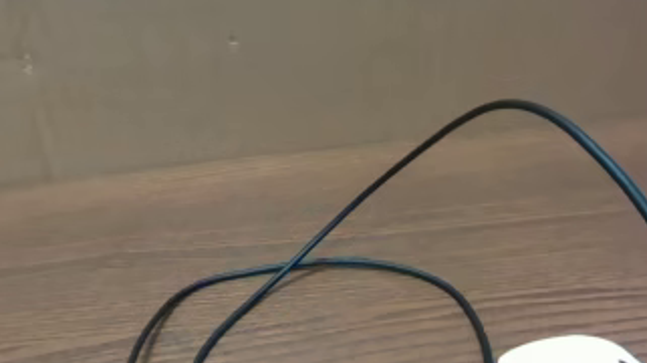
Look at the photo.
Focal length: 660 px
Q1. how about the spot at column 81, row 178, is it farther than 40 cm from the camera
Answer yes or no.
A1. yes

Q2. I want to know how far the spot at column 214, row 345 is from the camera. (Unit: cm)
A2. 39.1 cm

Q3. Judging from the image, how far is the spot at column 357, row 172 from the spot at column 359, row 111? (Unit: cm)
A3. 7.0 cm

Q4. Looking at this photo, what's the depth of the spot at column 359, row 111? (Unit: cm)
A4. 63.6 cm

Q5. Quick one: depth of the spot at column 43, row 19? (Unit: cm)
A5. 55.8 cm

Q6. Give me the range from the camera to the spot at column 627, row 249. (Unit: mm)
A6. 469 mm

